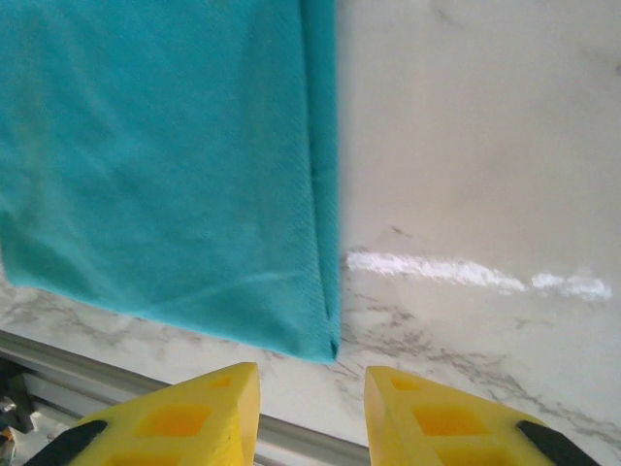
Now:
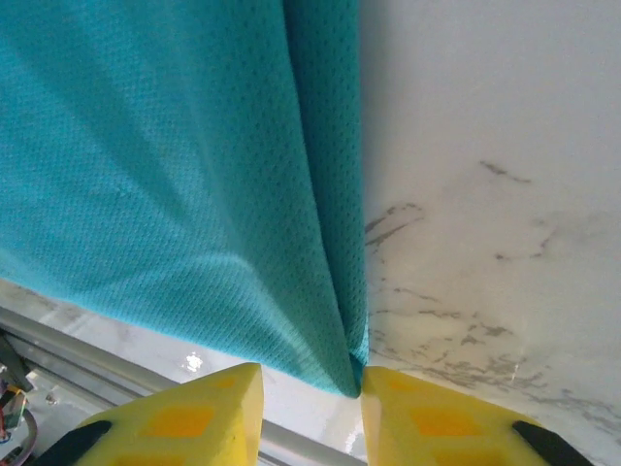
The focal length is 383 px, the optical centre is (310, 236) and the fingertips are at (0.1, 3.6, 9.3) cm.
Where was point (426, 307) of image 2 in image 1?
[371, 305]
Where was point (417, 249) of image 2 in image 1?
[366, 271]
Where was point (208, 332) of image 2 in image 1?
[242, 328]
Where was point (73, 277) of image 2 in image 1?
[154, 293]
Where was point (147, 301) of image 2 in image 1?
[203, 309]
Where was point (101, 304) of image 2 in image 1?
[168, 312]
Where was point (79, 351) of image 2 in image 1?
[99, 381]
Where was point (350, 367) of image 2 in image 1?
[329, 344]
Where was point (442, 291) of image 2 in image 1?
[379, 295]
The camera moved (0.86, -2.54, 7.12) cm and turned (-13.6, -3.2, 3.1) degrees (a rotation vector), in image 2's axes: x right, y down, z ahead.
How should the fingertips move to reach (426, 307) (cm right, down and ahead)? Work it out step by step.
In image 1: (371, 305)
Lens distortion: small
Without the rotation = (371, 305) rotated by (13.6, 3.2, -3.1) degrees = (393, 210)
Disparity in y = 210 - 307 = -97 px
Pixels from centre = 210 - 236 = -26 px
Depth = (focal length * move down - pixels from centre * move ahead) / disparity = (383 * (-2.54) - (-26) * 7.12) / (-97) = (-972.82 - (-185.12)) / (-97) = -787.7 / (-97) = 8.1 cm
Right of the camera = (x - centre x) * depth / focal length = (426 - 310) * 8.1 / 383 = 2.5 cm
Down from the camera = (y - centre y) * depth / focal length = (307 - 236) * 8.1 / 383 = 1.5 cm
From the fingertips = (right, down, depth) - fingertips = (2.5, 1.5, 8.1) - (0.1, 3.6, 9.3) = (2.4, -2.1, -1.2) cm
Between the fingers? no
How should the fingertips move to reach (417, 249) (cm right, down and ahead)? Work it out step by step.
In image 1: (366, 271)
Lens distortion: small
Without the rotation = (366, 271) rotated by (13.6, 3.2, -3.1) degrees = (388, 176)
Disparity in y = 176 - 249 = -73 px
Pixels from centre = 176 - 236 = -60 px
Depth = (focal length * move down - pixels from centre * move ahead) / disparity = (383 * (-2.54) - (-60) * 7.12) / (-73) = (-972.82 - (-427.2)) / (-73) = -545.62 / (-73) = 7.5 cm
Right of the camera = (x - centre x) * depth / focal length = (417 - 310) * 7.5 / 383 = 2.1 cm
Down from the camera = (y - centre y) * depth / focal length = (249 - 236) * 7.5 / 383 = 0.3 cm
From the fingertips = (right, down, depth) - fingertips = (2.1, 0.3, 7.5) - (0.1, 3.6, 9.3) = (2.0, -3.3, -1.8) cm
Between the fingers? no
